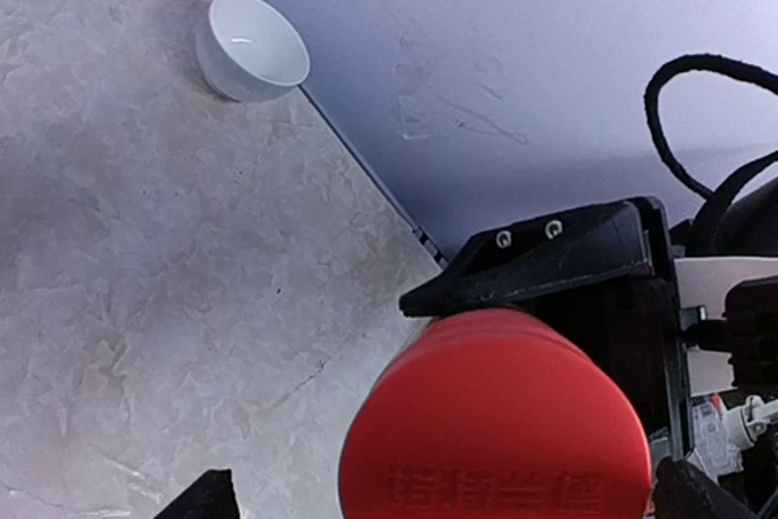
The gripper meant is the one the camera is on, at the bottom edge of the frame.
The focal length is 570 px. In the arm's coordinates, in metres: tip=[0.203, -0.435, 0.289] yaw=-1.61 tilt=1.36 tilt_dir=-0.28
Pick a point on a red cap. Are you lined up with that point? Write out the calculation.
Red cap: at (494, 468)
Going straight down, the gripper lands at: (447, 500)
Offset right in the picture ~ -0.009 m, after correcting for the viewing angle (in raw pixels, the point is right of the landing spot)
Offset up in the picture ~ 0.000 m
Picture right, in the arm's axes = (cos(yaw), sin(yaw)) = (cos(-1.61), sin(-1.61)) = (-0.039, -0.999)
Picture up, in the arm's axes = (-sin(yaw), cos(yaw)) = (0.999, -0.039)
Move = offset right * picture right + offset up * picture up = -0.009 * (-0.039, -0.999) + 0.000 * (0.999, -0.039) = (0.000, 0.009) m
Target = tip + move = (0.203, -0.435) + (0.000, 0.009) = (0.203, -0.426) m
Length of the move = sqrt(0.000**2 + 0.009**2) = 0.009 m
Lined up (within 0.02 m)? 0.009 < 0.02, so yes
